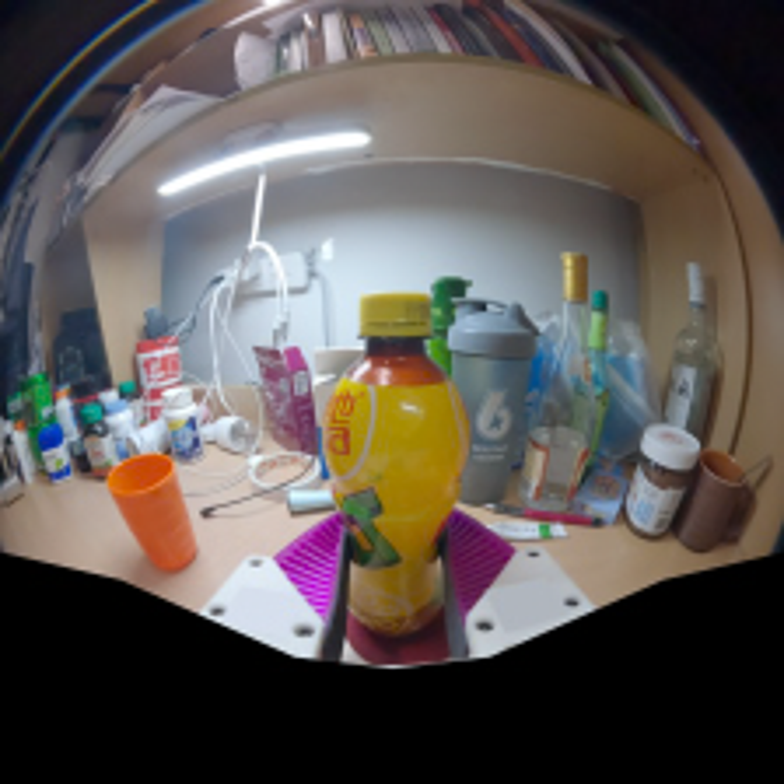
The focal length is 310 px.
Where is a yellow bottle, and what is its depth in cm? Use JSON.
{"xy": [397, 428], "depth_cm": 9.2}
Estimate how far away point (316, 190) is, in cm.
52.5
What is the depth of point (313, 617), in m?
0.064
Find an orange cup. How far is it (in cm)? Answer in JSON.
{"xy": [166, 530], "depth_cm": 17.8}
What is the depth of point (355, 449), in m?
0.095
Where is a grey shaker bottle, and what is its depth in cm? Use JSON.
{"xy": [495, 348], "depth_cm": 27.0}
